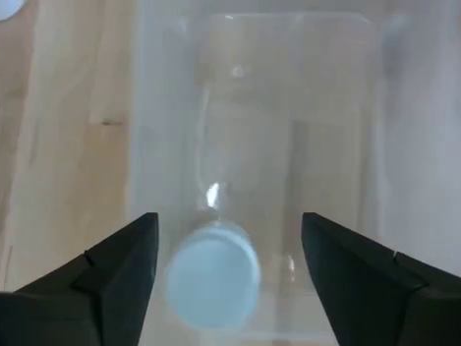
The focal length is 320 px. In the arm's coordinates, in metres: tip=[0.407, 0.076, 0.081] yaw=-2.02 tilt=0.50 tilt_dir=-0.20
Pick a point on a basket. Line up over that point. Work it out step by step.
Basket: at (259, 147)
Where the gripper would land: (243, 224)
Error right in the image ≈ 0.010 m
Error up in the image ≈ 0.047 m
Image right, in the arm's axes = (cos(yaw), sin(yaw)) = (cos(-2.02), sin(-2.02)) = (-0.434, -0.901)
Image up, in the arm's axes = (-sin(yaw), cos(yaw)) = (0.901, -0.434)
Move = error right * image right + error up * image up = 0.010 * (-0.434, -0.901) + 0.047 * (0.901, -0.434) = (0.038, -0.029) m
Goal = tip + move = (0.407, 0.076) + (0.038, -0.029) = (0.445, 0.047) m
Distance to move = sqrt(0.038^2 + (-0.029)^2) = 0.048 m
Already lined up (within 0.02 m)? 0.048 >= 0.02, so no
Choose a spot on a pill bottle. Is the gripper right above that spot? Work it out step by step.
Pill bottle: at (211, 285)
Where the gripper would land: (243, 224)
Error right in the image ≈ -0.011 m
Error up in the image ≈ -0.021 m
Image right, in the arm's axes = (cos(yaw), sin(yaw)) = (cos(-2.02), sin(-2.02)) = (-0.434, -0.901)
Image up, in the arm's axes = (-sin(yaw), cos(yaw)) = (0.901, -0.434)
Move = error right * image right + error up * image up = -0.011 * (-0.434, -0.901) + (-0.021) * (0.901, -0.434) = (-0.014, 0.019) m
Goal = tip + move = (0.407, 0.076) + (-0.014, 0.019) = (0.393, 0.095) m
Distance to move = sqrt((-0.014)^2 + 0.019^2) = 0.024 m
Lined up (within 0.02 m)? 0.024 >= 0.02, so no
